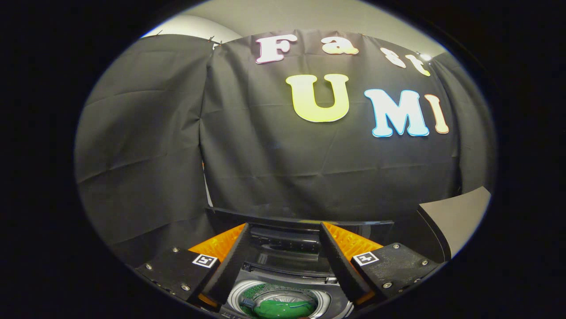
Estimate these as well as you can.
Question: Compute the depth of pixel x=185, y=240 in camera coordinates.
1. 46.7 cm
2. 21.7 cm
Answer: 1

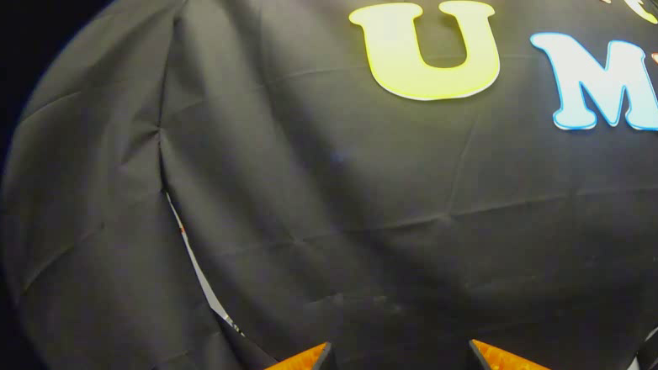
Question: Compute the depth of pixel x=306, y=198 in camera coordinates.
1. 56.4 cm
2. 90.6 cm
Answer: 1

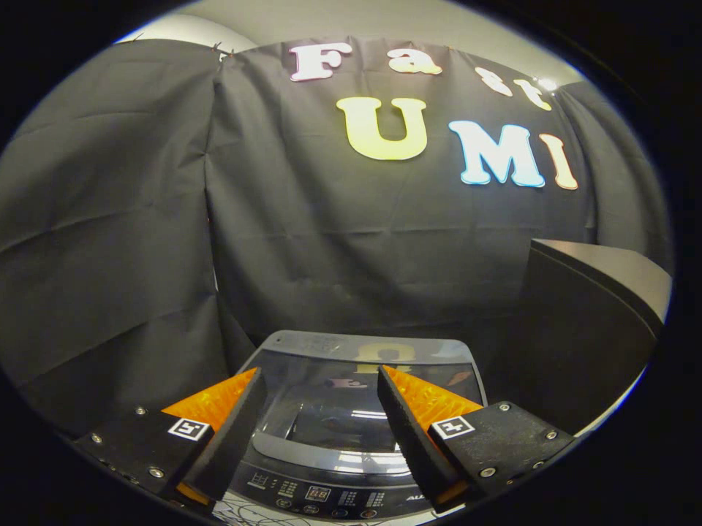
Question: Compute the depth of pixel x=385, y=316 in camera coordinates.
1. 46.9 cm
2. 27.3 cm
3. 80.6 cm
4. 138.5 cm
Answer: 3

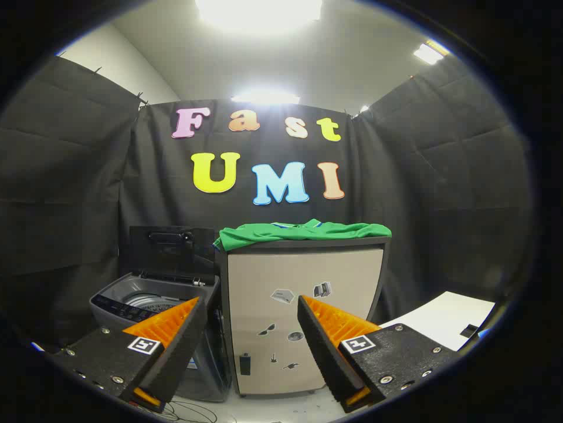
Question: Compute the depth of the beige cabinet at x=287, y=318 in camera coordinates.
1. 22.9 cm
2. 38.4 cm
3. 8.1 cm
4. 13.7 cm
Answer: 2

